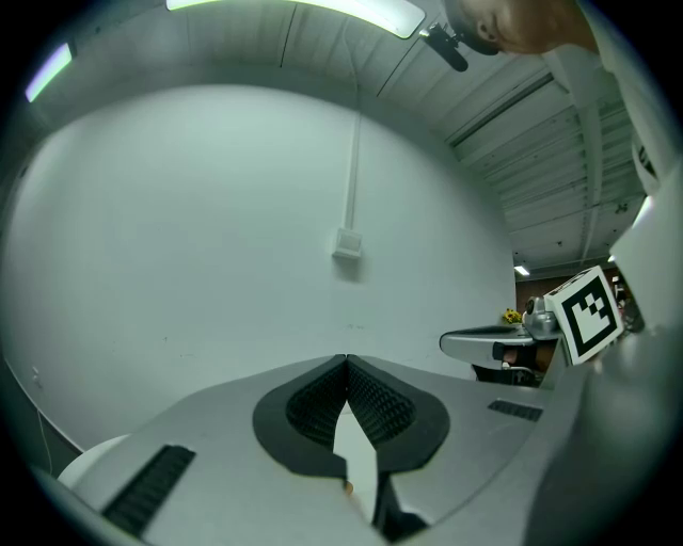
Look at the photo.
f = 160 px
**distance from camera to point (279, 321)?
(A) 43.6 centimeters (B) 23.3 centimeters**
A

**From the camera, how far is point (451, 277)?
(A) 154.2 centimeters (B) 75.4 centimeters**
B

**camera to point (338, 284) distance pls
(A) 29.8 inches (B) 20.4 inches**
B

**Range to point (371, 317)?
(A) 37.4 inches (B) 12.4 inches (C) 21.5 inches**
C

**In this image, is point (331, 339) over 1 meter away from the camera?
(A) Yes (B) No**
B

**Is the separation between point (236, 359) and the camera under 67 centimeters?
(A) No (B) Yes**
B

